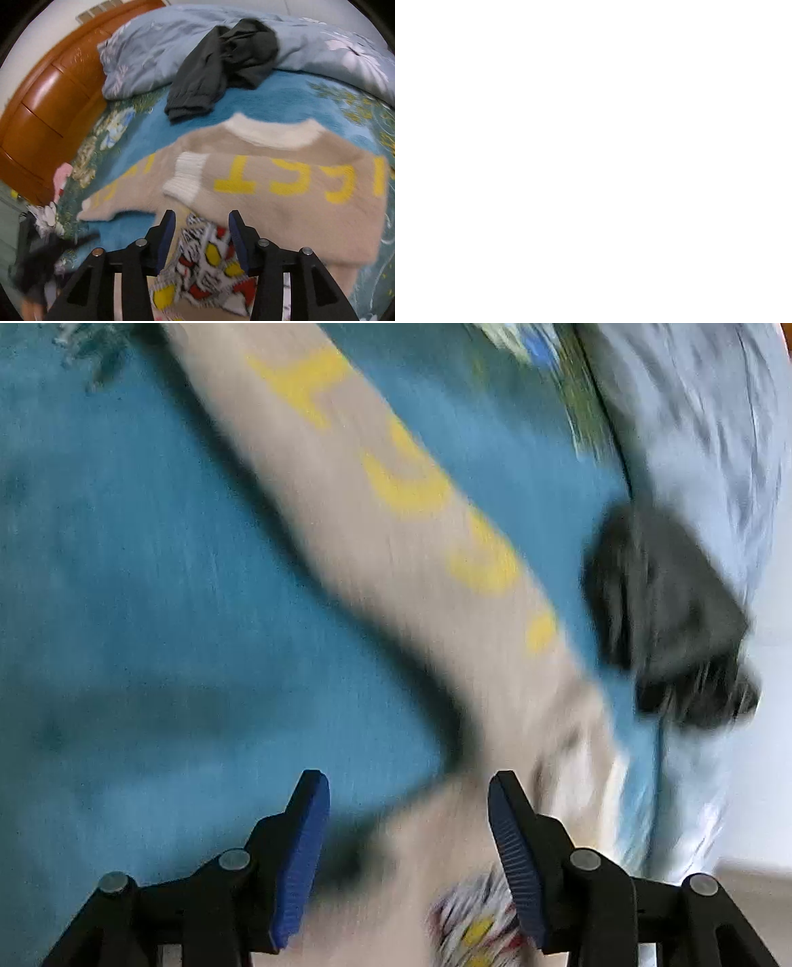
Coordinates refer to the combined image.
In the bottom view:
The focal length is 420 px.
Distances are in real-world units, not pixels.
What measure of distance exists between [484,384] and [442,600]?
0.666 ft

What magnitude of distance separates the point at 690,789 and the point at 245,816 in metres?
0.61

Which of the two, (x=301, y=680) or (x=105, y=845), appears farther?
(x=301, y=680)

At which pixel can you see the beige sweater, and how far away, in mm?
[380,494], 179 mm

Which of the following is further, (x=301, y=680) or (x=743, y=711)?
(x=743, y=711)

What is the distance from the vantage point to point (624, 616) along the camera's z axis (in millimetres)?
338

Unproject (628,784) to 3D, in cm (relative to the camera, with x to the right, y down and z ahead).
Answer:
(27.9, 16.3, 42.2)

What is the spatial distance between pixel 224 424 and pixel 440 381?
0.17 metres

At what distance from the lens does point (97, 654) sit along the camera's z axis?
0.390 ft

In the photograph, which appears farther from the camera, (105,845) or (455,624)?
(455,624)

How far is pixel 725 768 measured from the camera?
0.49 m

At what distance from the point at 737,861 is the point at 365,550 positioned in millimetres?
2137

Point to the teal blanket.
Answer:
(34,588)

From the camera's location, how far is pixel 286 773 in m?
0.17

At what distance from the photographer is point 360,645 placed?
0.19 metres

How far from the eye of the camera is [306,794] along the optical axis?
10.3cm

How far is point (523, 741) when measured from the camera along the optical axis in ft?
0.73

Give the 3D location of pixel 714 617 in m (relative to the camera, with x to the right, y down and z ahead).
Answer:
(0.370, -0.038, 0.380)

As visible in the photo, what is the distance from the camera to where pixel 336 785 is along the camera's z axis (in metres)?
0.18
